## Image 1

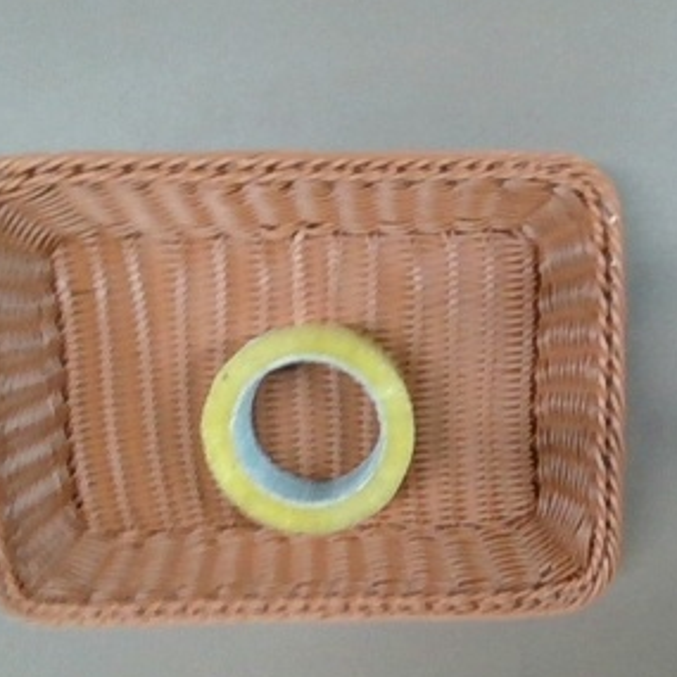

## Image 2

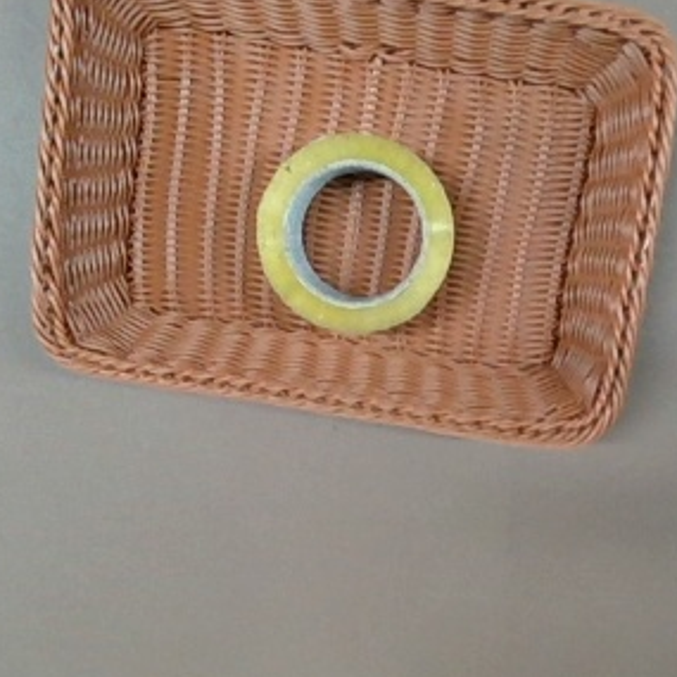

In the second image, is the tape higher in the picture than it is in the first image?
Yes.
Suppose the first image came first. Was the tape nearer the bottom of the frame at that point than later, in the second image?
Yes.
